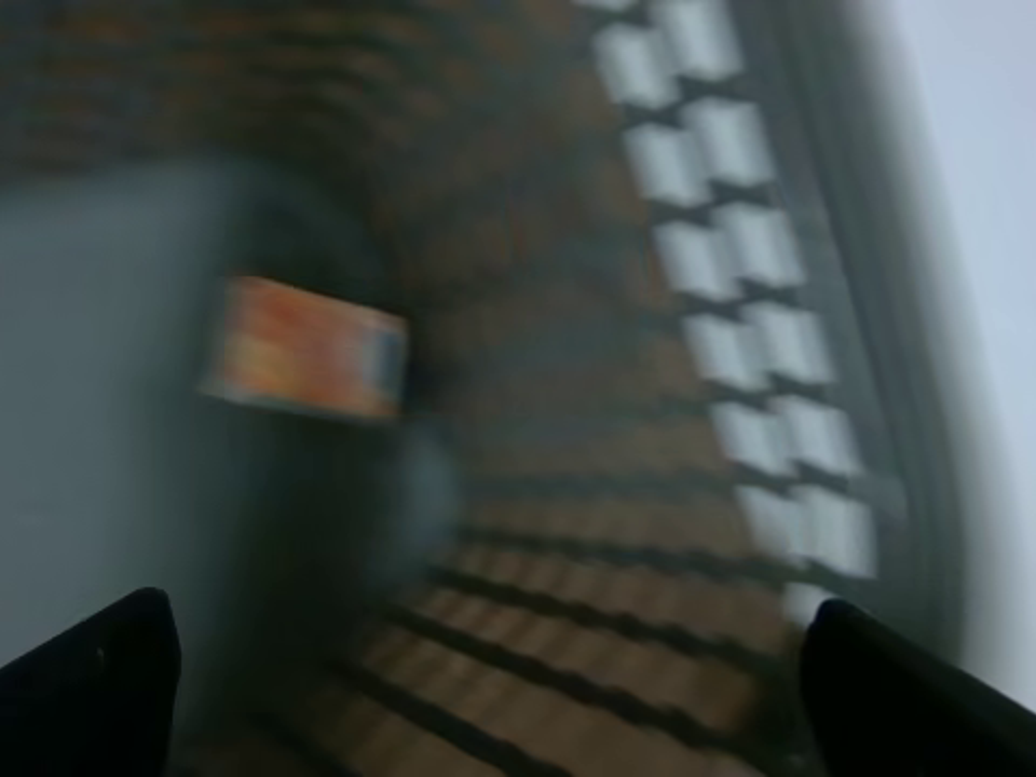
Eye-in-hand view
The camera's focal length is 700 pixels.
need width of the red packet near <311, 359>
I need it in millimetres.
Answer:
approximately 53 mm
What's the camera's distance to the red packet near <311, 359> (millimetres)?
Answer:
approximately 317 mm
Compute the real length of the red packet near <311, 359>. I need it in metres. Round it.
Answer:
approximately 0.08 m
